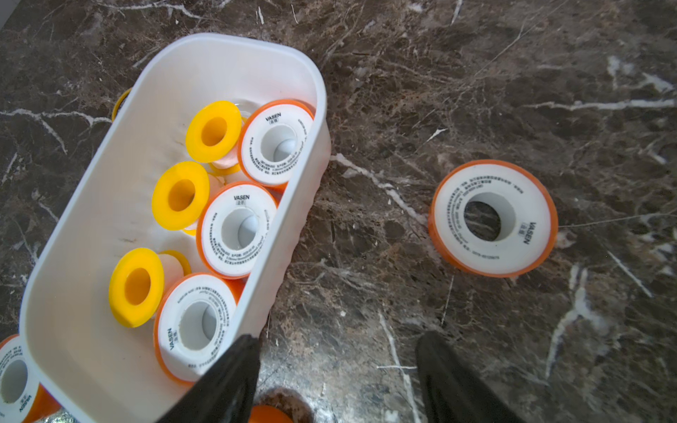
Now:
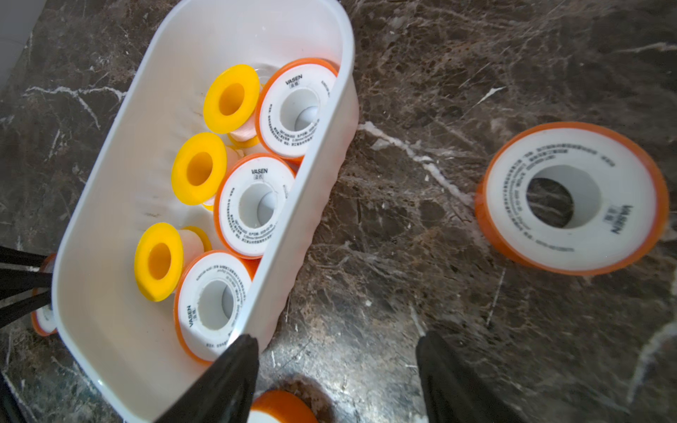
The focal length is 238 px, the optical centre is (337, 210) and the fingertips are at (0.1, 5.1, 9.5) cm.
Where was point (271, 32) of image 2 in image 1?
[251, 74]
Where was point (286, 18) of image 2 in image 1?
[267, 66]
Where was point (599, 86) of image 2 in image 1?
[513, 131]
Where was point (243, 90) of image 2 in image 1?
[226, 124]
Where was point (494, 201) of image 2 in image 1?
[440, 221]
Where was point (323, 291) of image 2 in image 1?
[302, 306]
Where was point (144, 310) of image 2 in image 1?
[120, 337]
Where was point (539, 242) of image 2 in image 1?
[475, 253]
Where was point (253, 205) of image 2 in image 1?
[234, 229]
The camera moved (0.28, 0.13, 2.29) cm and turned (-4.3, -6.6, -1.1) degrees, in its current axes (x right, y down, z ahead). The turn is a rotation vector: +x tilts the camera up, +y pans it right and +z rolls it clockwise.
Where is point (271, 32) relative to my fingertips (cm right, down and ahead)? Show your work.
Match in image 1: (251, 74)
Lens distortion: small
Corrected for the turn = (251, 74) rotated by (4.3, 6.6, 1.1) degrees = (280, 53)
Parallax in y = 53 - 32 = 21 px
Pixels from centre = 53 - 210 = -157 px
Depth = (focal length × move down - pixels from centre × move ahead) / parallax = (238 × 0.13 - (-157) × 2.29) / 21 = (30.94 - (-359.53)) / 21 = 390.47 / 21 = 18.6 cm
Right of the camera ≈ -5.2 cm
Down from the camera ≈ -13.0 cm
Offset = (right, down, depth) - fingertips = (-5.2, -13.0, 18.6) - (0.1, 5.1, 9.5) = (-5.3, -18.1, 9.1) cm
Between the fingers? no
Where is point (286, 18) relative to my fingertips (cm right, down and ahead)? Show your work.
Match in image 1: (267, 66)
Lens distortion: small
Corrected for the turn = (267, 66) rotated by (4.3, 6.6, 1.1) degrees = (296, 44)
Parallax in y = 44 - 18 = 26 px
Pixels from centre = 44 - 210 = -166 px
Depth = (focal length × move down - pixels from centre × move ahead) / parallax = (238 × 0.13 - (-166) × 2.29) / 26 = (30.94 - (-380.14)) / 26 = 411.08 / 26 = 15.8 cm
Right of the camera ≈ -3.4 cm
Down from the camera ≈ -11.9 cm
Offset = (right, down, depth) - fingertips = (-3.4, -11.9, 15.8) - (0.1, 5.1, 9.5) = (-3.5, -17.0, 6.3) cm
Between the fingers? no
